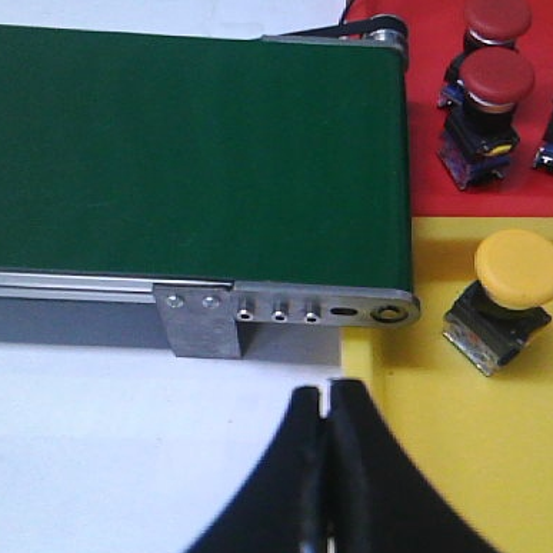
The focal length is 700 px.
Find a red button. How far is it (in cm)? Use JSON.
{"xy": [496, 73], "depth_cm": 35.8}
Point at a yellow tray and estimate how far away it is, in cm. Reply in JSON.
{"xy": [537, 449], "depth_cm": 32.8}
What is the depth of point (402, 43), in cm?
38.3
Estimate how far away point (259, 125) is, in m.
0.343
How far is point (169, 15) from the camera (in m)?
0.492
